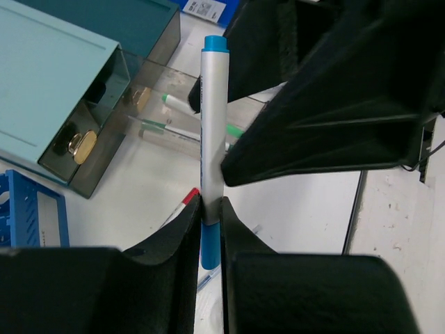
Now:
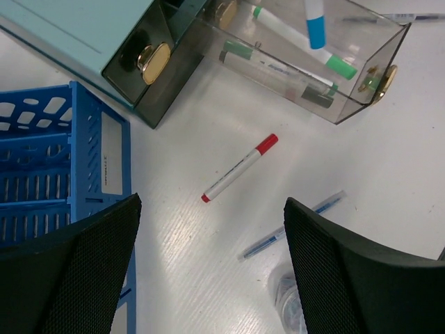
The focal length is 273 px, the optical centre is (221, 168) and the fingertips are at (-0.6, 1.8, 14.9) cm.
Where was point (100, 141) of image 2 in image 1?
[37, 218]
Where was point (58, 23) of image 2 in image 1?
out of view
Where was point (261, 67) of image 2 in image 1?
[173, 139]
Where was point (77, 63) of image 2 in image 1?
[16, 156]
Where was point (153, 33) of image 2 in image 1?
[80, 121]
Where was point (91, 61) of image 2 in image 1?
[27, 153]
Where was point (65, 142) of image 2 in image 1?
[4, 225]
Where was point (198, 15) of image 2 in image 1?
[117, 104]
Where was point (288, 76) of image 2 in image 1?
[194, 144]
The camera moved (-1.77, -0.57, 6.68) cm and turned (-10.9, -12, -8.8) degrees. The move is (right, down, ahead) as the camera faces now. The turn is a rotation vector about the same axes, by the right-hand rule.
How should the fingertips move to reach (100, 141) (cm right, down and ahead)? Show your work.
In image 1: (37, 218)
Lens distortion: small, but there's too little parallax to triangulate reliably
Estimated depth ≈ 27.9 cm
Right of the camera = (x - centre x) × depth / focal length = (100 - 221) × 27.9 / 273 = -12.4 cm
Down from the camera = (y - centre y) × depth / focal length = (141 - 168) × 27.9 / 273 = -2.8 cm
Offset = (right, down, depth) - fingertips = (-12.4, -2.8, 27.9) - (-0.6, 1.8, 14.9) = (-11.8, -4.6, 13.0) cm
Would the fingertips close on that exact spot? no
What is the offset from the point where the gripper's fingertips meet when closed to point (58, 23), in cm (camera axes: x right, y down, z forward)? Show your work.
In image 1: out of view, so can't triangulate
Estimated depth ≈ 22.1 cm
Right of the camera ≈ -13.4 cm
Down from the camera ≈ -11.9 cm
Offset = (right, down, depth) - fingertips = (-13.4, -11.9, 22.1) - (-0.6, 1.8, 14.9) = (-12.8, -13.7, 7.2) cm
Would the fingertips close on that exact spot? no
